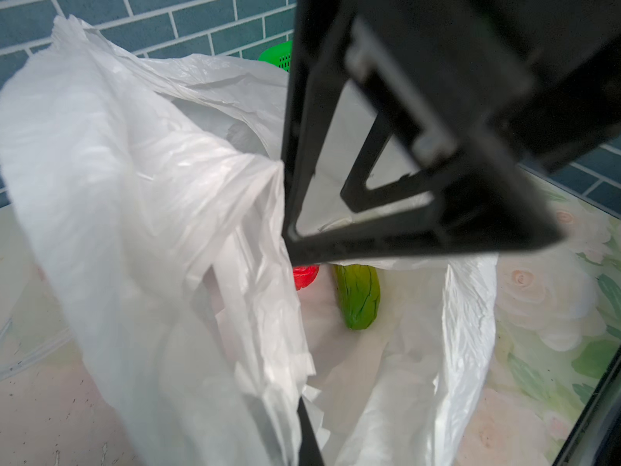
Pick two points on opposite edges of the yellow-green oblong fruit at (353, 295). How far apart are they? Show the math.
Physical size ≈ 4.8 cm
Endpoints: (338, 298), (380, 292)
Size in the image = sqrt((380 - 338)^2 + (298 - 292)^2) = 42 px
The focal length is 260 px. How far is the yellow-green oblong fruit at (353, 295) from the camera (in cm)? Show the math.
Distance from the camera = focal length * physical size / size in the image = 260 * 4.8 / 42 = 29.7 cm
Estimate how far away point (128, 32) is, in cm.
42.7
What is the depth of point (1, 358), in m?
0.309
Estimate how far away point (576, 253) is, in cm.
36.9
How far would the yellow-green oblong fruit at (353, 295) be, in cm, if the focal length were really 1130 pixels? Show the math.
Distance from the camera = focal length * physical size / size in the image = 1130 * 4.8 / 42 = 129.1 cm
